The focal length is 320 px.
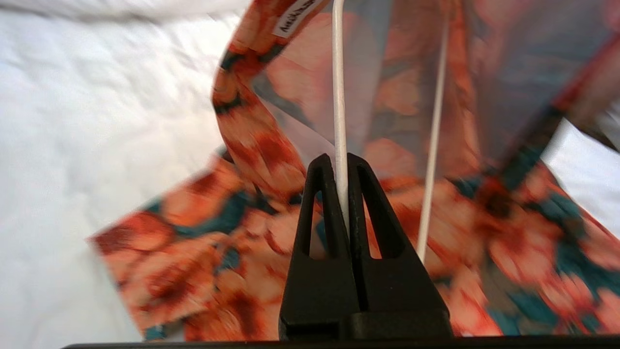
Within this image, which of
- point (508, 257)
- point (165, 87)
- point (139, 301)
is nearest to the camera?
point (139, 301)

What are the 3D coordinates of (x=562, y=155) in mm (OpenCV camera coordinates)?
(430, -39, 525)

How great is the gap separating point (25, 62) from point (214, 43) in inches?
12.74

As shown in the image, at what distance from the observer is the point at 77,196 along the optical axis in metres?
0.367

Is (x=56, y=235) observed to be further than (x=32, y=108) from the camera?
No

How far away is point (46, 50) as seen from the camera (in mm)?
566

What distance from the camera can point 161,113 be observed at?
0.488 m

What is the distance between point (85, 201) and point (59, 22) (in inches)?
20.14

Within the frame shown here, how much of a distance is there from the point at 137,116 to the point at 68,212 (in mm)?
187

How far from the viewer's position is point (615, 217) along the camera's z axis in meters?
0.439

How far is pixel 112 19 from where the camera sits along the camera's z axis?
0.659 m

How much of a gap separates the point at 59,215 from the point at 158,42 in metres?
0.427

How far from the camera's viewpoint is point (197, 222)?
0.350 metres

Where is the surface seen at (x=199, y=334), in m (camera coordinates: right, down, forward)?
(-0.097, 0.137, 0.270)

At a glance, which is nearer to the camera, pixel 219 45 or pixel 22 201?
pixel 22 201

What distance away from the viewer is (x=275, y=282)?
299mm

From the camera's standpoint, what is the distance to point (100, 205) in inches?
14.26

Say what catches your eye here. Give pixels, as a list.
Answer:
- wire (339, 72)
- shirt (252, 141)
